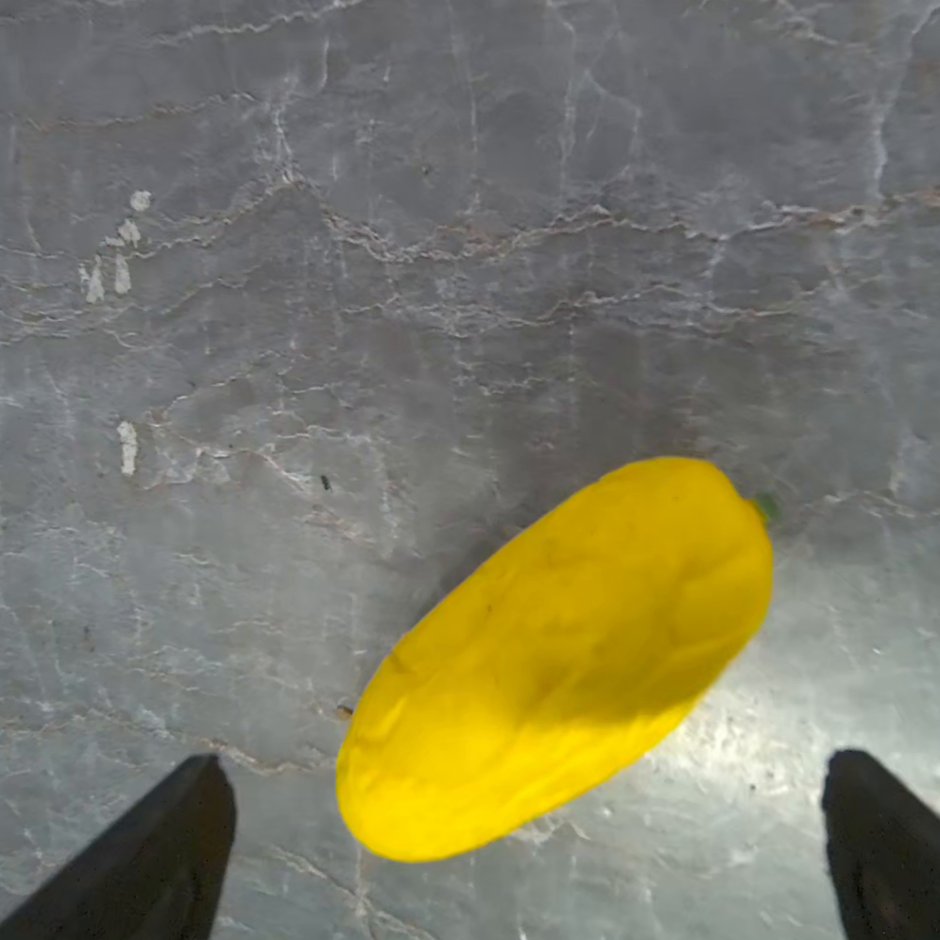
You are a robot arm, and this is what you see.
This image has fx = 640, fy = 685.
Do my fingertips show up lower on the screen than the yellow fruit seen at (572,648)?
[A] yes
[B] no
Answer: [A]
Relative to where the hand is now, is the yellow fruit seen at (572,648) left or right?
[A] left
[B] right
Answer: [B]
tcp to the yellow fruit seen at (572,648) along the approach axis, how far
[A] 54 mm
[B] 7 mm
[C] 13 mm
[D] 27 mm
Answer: [D]
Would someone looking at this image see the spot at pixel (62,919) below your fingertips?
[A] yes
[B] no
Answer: [A]
